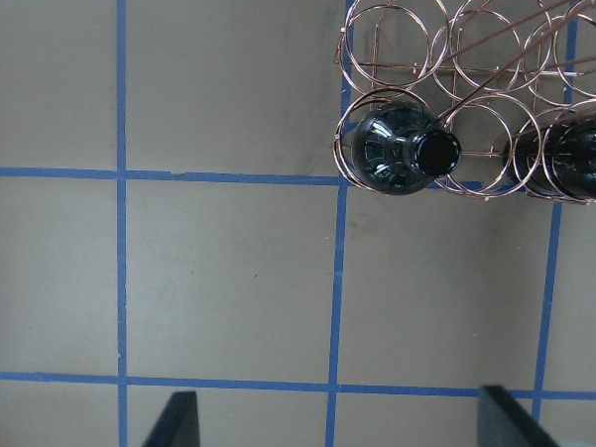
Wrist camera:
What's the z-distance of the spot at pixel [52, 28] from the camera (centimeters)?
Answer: 49.3 centimeters.
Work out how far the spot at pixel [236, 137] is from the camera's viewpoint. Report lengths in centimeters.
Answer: 50.2 centimeters.
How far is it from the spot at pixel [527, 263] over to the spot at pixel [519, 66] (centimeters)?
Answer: 21.4 centimeters.
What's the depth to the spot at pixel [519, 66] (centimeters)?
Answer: 47.9 centimeters.
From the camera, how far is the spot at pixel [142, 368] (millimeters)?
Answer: 536 millimeters.
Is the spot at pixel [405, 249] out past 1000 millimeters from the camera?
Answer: No.
